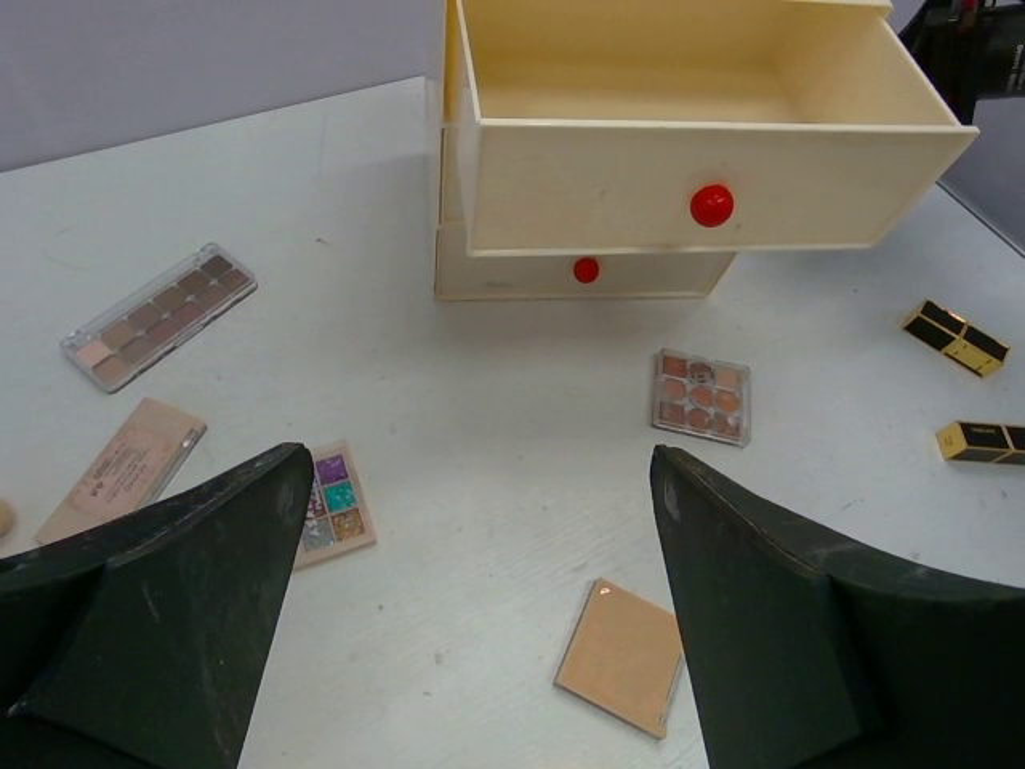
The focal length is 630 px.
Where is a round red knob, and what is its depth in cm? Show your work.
Position in the image: (713, 201)
Edge pixels: (691, 205), (734, 205)
Size in the image = 734 - 691 = 43 px
True size ~ 1.9 cm
Distance = focal length * true size / size in the image = 630 * 1.9 / 43 = 27.8 cm
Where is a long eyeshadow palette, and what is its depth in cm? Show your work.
Position in the image: (180, 303)
Edge pixels: (82, 370), (240, 264)
Size in the image = sqrt((240 - 82)**2 + (370 - 264)**2) = 190 px
True size ~ 13.1 cm
Distance = focal length * true size / size in the image = 630 * 13.1 / 190 = 43.4 cm
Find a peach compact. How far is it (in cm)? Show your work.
Position in the image: (702, 396)
Edge pixels: (656, 387), (748, 407)
Size in the image = sqrt((748 - 656)**2 + (407 - 387)**2) = 94 px
True size ~ 7.1 cm
Distance = focal length * true size / size in the image = 630 * 7.1 / 94 = 47.6 cm
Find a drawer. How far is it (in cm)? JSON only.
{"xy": [631, 127], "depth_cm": 25.1}
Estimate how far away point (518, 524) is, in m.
0.409
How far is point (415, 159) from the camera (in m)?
0.568
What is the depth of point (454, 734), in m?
0.344
